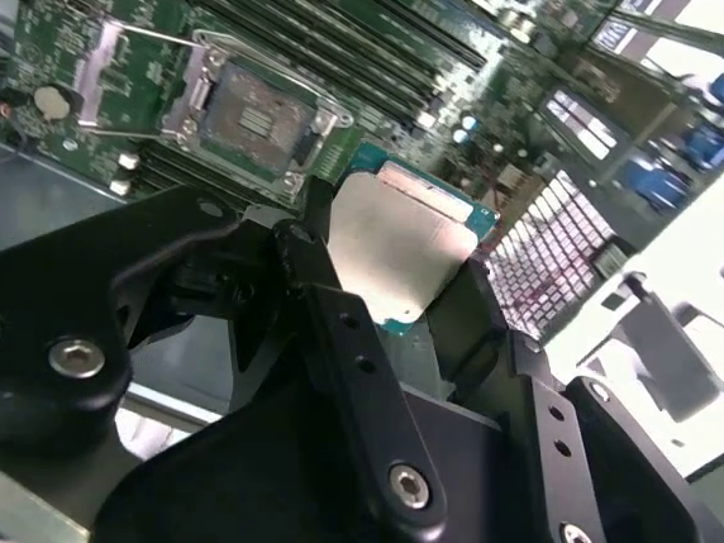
Question: What's the camera's distance to the surface at x=165, y=177? Use millimetres. Just the number.
Answer: 328

Question: Pick the nearer of the surface at x=370, y=419 and the surface at x=146, y=360.
Answer: surface at x=370, y=419

Question: What's the distance from my viewpoint to the surface at x=410, y=438? Use millimetres. Just the number.
Answer: 71

